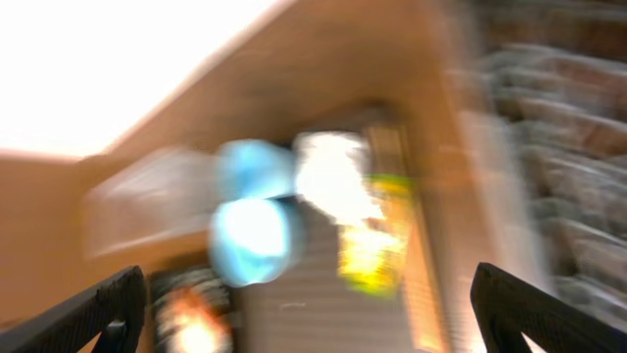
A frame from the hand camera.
Which has more distance from the camera: the point at (77, 233) or the point at (469, 148)?

point at (77, 233)

Distance from camera to the point at (196, 128) minus distance to the point at (488, 148): what is it in m? Leave out the unit.

0.338

Would the point at (561, 37) be more than 0.1 m from the camera in this shot?

yes

How far does the camera sit from the point at (232, 119) in m? Leave out the unit.

0.567

Can you measure the point at (232, 119) to the point at (196, 128) in m? Leave out the unit.

0.119

From the camera's point of view, is the point at (146, 319) more than 1.6 m away?

no

Estimate the true distance between the point at (561, 37) and the point at (146, 319). Measure in m. Leave out the unit.

0.799

